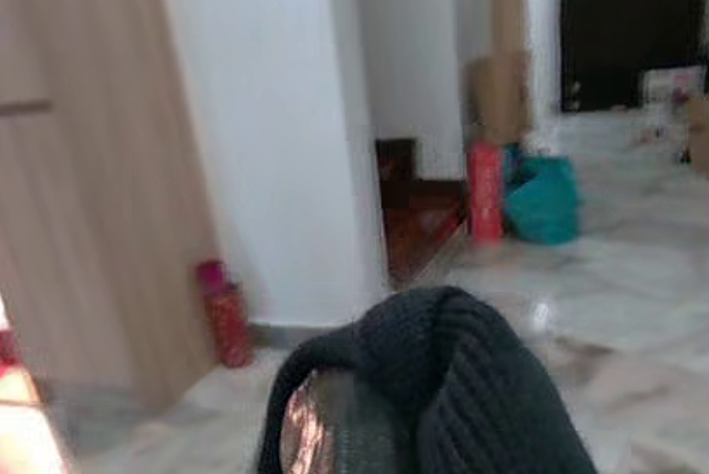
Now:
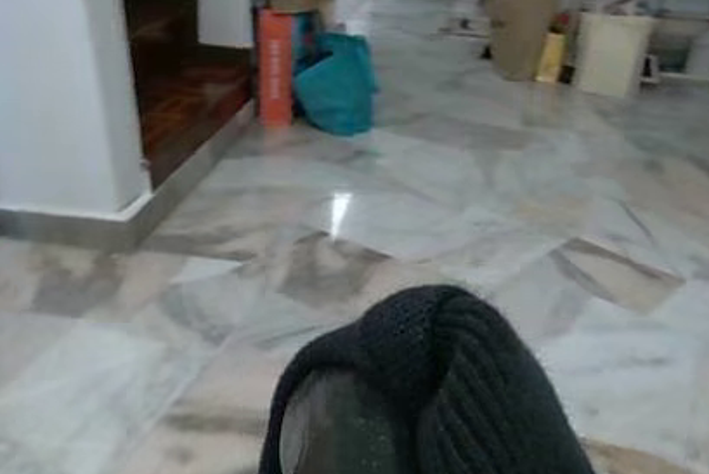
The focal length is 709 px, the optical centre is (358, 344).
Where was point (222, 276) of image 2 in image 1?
hidden
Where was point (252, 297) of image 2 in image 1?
hidden
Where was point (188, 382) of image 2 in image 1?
hidden
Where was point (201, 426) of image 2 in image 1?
out of view
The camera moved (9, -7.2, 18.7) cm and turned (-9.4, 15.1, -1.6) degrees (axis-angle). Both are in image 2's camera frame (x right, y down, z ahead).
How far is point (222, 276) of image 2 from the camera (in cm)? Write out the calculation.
Match in image 1: hidden, so can't triangulate
Depth ≈ 157.2 cm
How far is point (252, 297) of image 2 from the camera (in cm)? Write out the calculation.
Match in image 1: hidden, so can't triangulate
Depth ≈ 150.9 cm
